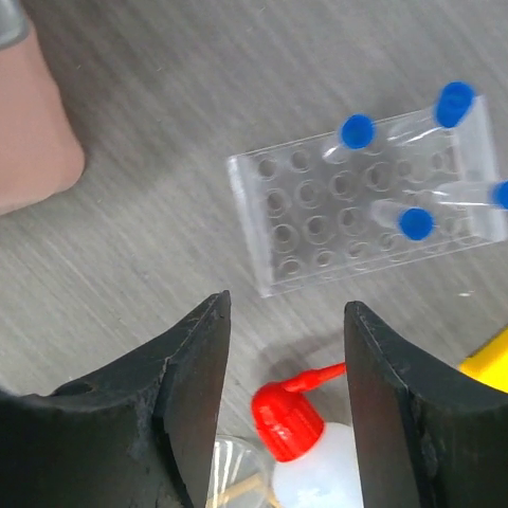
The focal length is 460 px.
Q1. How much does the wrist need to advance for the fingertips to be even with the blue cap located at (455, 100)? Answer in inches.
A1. About 3 in along the axis.

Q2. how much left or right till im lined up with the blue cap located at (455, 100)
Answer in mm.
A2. That's 63 mm to the right.

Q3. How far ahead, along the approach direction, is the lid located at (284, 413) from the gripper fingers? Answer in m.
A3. Roughly 0.01 m ahead of the tips.

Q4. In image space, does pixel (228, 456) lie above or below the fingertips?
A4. In the image, pixel (228, 456) is below the fingertips.

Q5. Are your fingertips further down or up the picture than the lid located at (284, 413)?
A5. In the picture, the fingertips appear further up.

